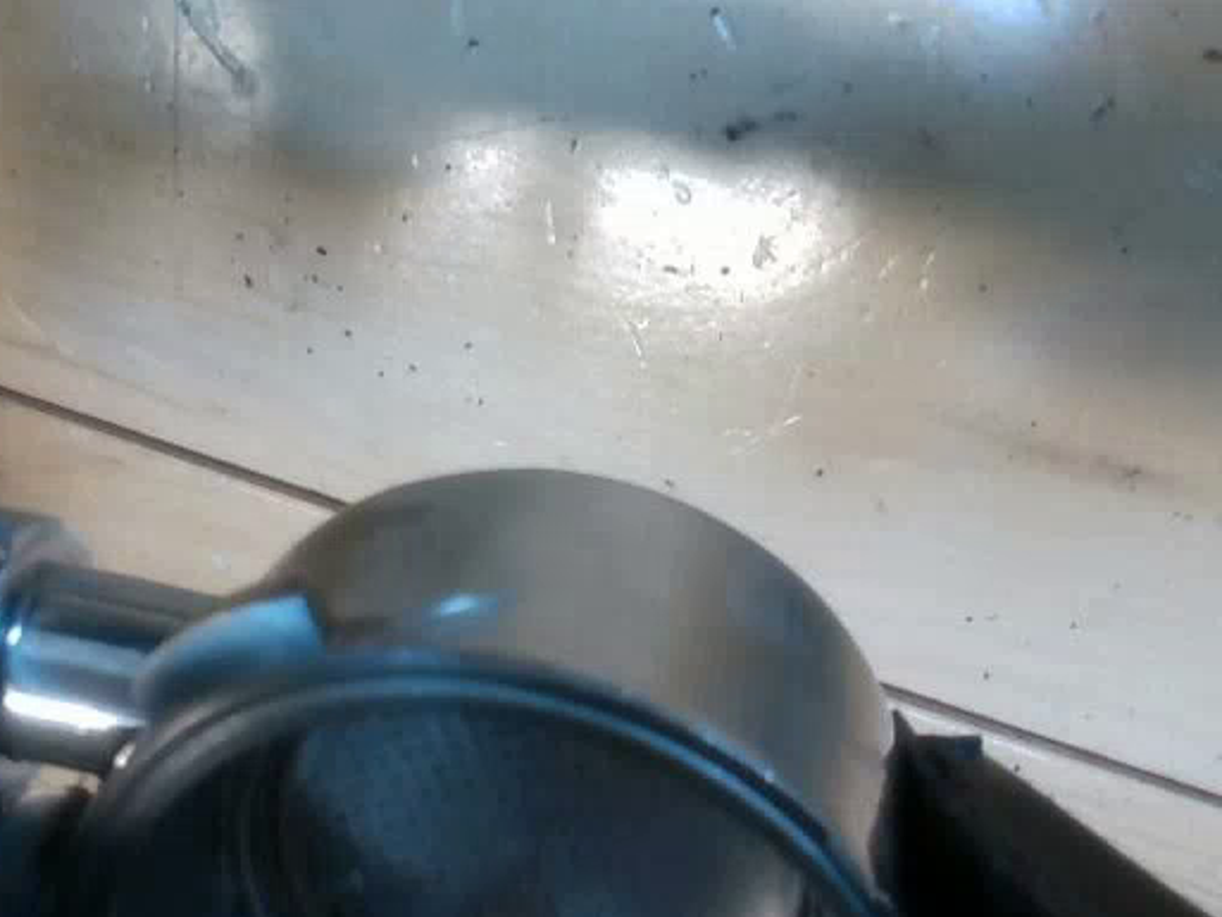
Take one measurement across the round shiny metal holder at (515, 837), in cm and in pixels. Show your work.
Physical size ≈ 5.2 cm
Edges: (101, 796), (882, 796)
Size in pixels = 882 - 101 = 781 px
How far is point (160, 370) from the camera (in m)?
0.274
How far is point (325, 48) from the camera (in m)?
0.232
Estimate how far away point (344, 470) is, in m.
0.266
